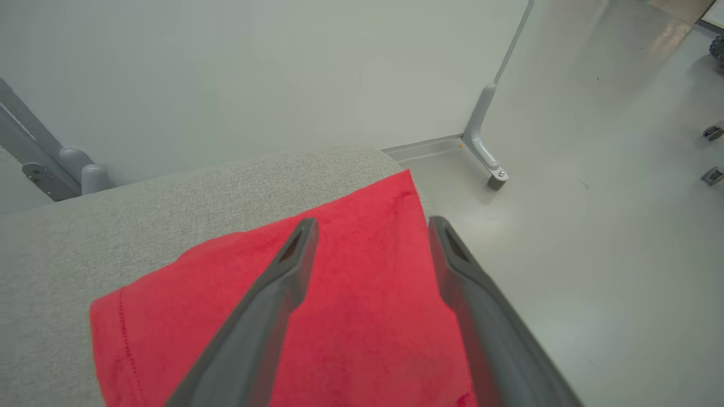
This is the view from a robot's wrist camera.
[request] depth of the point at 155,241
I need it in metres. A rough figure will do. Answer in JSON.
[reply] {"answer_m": 0.24}
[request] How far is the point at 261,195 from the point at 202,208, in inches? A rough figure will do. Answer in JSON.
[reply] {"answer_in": 2}
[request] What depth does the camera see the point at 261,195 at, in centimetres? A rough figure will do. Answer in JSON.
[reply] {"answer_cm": 27}
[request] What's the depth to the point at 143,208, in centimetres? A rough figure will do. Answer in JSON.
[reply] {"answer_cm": 26}
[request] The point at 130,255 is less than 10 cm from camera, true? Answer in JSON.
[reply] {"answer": false}
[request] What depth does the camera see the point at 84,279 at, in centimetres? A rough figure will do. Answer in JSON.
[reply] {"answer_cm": 21}
